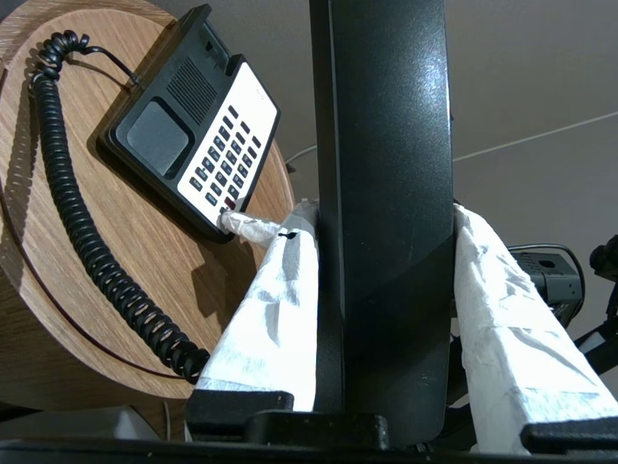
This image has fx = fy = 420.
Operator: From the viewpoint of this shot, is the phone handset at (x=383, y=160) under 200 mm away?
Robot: Yep
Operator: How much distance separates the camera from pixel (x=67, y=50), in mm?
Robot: 354 mm from the camera.
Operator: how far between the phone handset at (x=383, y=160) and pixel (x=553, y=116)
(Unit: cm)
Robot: I get 97.9 cm.
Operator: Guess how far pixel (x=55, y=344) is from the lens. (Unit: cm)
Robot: 30.4 cm from the camera.
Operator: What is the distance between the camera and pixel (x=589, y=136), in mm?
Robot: Roughly 890 mm.
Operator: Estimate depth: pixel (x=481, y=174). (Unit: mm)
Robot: 1012 mm or so.
